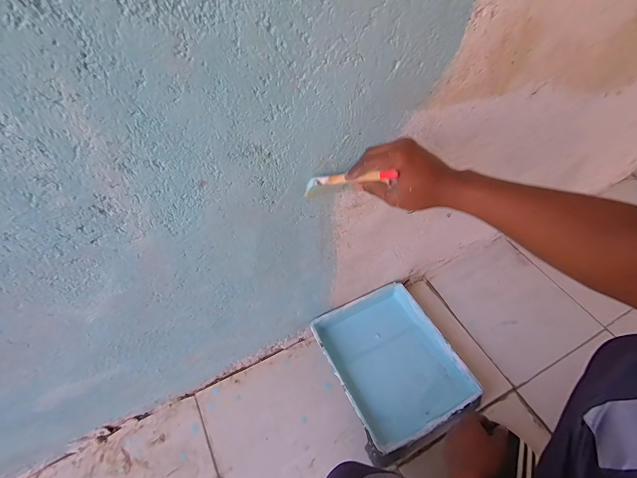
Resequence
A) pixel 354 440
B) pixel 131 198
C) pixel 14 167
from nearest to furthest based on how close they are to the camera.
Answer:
pixel 14 167 < pixel 131 198 < pixel 354 440

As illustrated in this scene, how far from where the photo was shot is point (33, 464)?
0.744 meters

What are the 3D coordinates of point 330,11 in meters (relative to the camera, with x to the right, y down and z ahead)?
(0.014, -0.255, 0.393)

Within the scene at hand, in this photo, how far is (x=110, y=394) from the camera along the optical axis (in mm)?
740

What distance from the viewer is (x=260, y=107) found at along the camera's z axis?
1.425 ft

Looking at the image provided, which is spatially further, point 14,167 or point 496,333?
point 496,333

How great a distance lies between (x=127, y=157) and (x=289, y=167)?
214mm

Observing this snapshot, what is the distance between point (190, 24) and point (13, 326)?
47.1 centimetres

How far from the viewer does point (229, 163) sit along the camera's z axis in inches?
18.39

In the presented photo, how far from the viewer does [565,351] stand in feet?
2.972

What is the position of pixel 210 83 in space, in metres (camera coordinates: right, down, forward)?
(-0.119, -0.171, 0.387)

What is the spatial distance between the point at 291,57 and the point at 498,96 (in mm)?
431

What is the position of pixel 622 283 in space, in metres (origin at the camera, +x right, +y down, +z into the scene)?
(0.314, 0.046, 0.361)

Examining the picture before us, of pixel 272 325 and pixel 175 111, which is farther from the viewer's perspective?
pixel 272 325

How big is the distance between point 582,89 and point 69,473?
4.709 ft

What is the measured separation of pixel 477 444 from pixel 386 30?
0.606 meters

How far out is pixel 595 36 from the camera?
67.6cm

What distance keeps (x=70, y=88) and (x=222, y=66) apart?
0.146 meters

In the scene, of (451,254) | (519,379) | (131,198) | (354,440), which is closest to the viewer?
(131,198)

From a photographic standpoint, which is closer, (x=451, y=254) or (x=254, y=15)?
(x=254, y=15)

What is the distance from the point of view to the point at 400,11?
43.1cm

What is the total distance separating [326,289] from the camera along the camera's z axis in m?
0.856

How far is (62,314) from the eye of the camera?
0.516m
